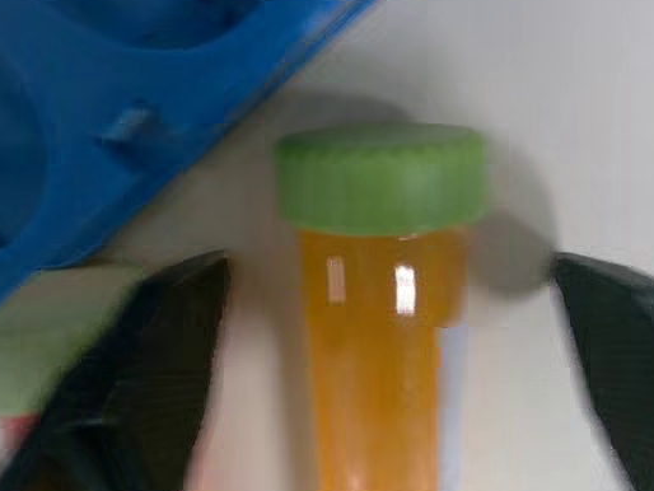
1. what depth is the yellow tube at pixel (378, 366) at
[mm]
88 mm.
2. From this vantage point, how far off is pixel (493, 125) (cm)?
9.2 cm.
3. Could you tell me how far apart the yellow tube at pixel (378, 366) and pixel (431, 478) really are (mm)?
29 mm.
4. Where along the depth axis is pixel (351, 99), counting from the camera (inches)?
3.6 in.
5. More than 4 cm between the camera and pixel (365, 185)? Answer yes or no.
Yes.
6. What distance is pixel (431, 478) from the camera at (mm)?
99 mm.
